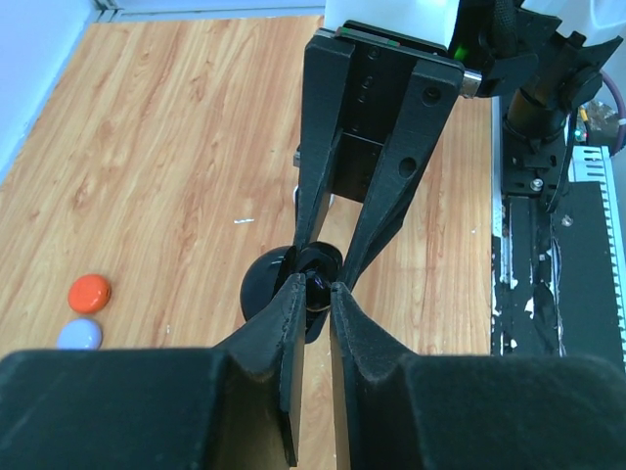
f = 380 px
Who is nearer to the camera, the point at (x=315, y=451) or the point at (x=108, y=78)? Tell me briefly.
The closer one is the point at (x=315, y=451).
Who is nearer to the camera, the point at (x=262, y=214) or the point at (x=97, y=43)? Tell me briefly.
The closer one is the point at (x=262, y=214).
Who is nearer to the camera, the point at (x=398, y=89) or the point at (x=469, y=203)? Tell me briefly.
The closer one is the point at (x=398, y=89).
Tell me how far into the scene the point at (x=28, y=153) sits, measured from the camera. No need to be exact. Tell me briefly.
Depth: 24 in.
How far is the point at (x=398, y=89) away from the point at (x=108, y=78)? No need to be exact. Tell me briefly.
The distance is about 25 in.
